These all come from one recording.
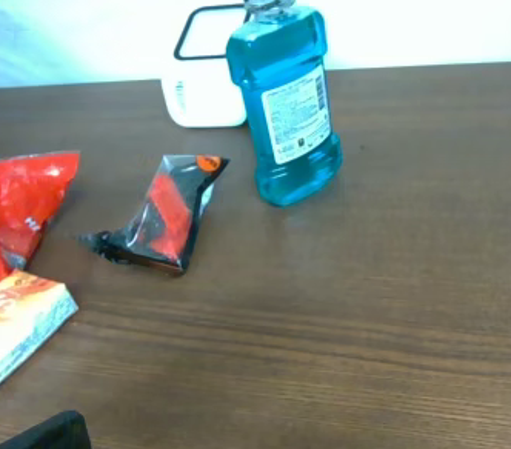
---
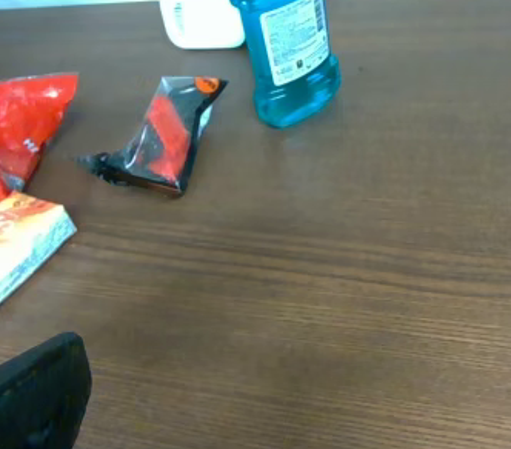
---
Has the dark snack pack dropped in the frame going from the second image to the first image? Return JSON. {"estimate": "yes"}
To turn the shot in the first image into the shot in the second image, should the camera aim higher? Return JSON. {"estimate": "no"}
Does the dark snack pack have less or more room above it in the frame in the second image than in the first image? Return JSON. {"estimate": "less"}
